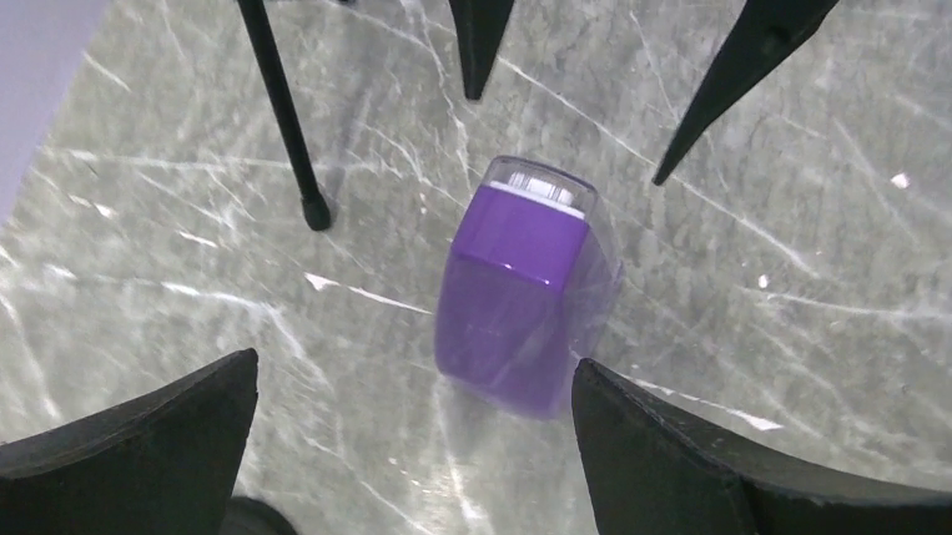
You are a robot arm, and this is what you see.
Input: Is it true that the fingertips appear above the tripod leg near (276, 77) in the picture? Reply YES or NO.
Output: NO
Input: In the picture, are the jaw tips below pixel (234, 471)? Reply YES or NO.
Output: NO
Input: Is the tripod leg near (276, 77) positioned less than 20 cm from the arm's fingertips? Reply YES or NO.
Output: NO
